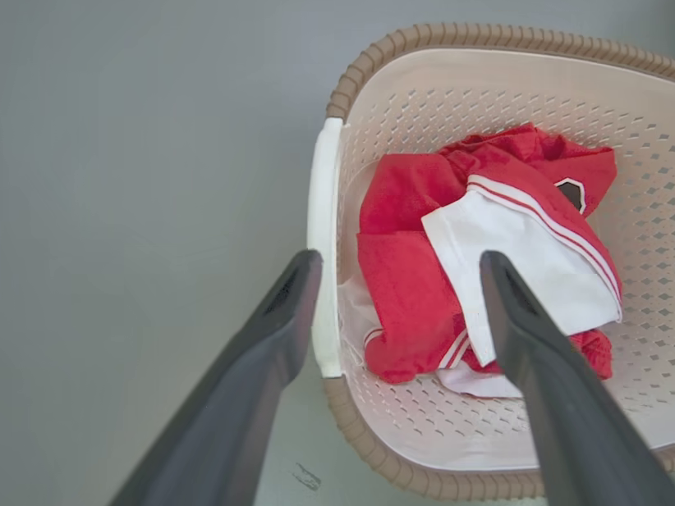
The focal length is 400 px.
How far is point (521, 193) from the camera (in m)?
0.233
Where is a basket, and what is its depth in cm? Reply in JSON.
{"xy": [443, 83], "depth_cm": 21.0}
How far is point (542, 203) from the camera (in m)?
0.237
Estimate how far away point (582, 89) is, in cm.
22.3
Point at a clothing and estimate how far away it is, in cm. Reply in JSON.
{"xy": [502, 193], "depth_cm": 23.1}
